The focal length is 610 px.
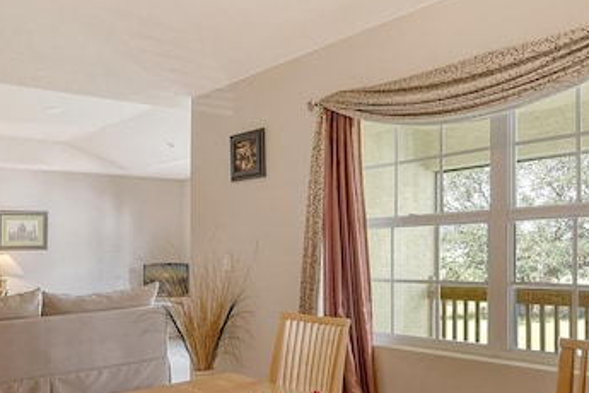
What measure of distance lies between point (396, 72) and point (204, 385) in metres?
1.79

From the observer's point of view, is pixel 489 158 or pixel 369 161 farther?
pixel 369 161

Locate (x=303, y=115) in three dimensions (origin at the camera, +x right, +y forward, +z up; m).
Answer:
(0.05, 3.62, 0.47)

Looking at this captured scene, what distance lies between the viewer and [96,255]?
799 cm

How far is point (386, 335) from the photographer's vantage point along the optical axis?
317cm

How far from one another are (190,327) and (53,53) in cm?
183

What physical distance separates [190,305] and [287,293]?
2.51 feet

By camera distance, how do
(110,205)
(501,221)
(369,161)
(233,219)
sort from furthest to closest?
(110,205) → (233,219) → (369,161) → (501,221)

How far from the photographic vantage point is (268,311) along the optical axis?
3.76 metres

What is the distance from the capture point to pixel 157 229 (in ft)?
28.0

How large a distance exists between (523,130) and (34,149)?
6292 mm

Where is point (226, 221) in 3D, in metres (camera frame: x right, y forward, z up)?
(-0.47, 4.20, -0.18)

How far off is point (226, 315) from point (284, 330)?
1702 millimetres

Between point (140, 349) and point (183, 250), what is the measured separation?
12.9ft

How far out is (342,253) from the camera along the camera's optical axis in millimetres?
3177

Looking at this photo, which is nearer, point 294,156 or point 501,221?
point 501,221

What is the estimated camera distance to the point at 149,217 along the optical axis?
847cm

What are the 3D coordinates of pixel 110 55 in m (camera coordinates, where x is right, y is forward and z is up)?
(-1.07, 3.66, 0.81)

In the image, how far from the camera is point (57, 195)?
7775mm

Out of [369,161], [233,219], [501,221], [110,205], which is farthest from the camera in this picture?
[110,205]

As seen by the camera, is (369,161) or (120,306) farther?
(120,306)

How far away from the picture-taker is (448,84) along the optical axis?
8.95 feet

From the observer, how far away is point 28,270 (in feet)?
24.4
